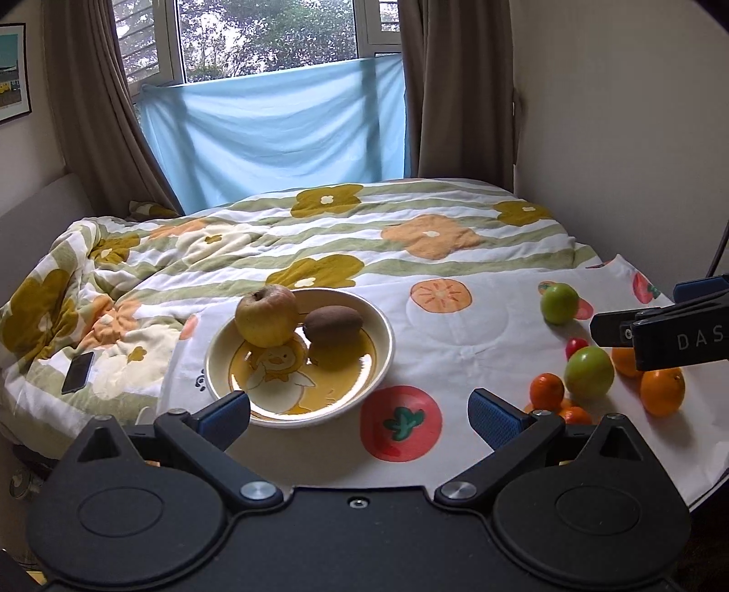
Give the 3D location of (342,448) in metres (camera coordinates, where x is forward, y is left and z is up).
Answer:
(0.281, 0.014, -0.115)

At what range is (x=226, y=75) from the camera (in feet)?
3.981

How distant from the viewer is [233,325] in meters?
0.375

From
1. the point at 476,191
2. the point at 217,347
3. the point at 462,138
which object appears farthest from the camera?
the point at 462,138

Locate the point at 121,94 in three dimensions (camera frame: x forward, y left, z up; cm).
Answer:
(101.2, 108.3, 101.5)

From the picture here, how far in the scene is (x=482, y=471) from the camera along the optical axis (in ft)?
0.222

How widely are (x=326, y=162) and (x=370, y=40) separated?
669 millimetres

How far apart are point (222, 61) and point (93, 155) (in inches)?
30.65

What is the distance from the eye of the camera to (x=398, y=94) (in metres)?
1.376

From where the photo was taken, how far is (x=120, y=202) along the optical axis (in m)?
1.370

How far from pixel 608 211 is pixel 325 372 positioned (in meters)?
1.110

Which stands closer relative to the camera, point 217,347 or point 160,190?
point 217,347

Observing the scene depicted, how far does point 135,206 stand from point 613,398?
6.356 ft

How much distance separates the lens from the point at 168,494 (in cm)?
5.4

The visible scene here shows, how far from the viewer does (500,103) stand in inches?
48.68

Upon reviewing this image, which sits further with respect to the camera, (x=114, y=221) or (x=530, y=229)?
(x=114, y=221)

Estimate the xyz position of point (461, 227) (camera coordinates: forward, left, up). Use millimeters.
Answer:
(999, -320, 275)

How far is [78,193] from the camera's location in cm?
112.3

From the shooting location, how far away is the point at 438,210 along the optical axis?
1.099 m

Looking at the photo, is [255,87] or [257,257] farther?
[255,87]

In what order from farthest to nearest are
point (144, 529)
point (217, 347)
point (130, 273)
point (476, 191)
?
1. point (476, 191)
2. point (130, 273)
3. point (217, 347)
4. point (144, 529)

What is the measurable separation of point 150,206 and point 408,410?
5.491 ft

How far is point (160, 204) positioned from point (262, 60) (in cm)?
87.6
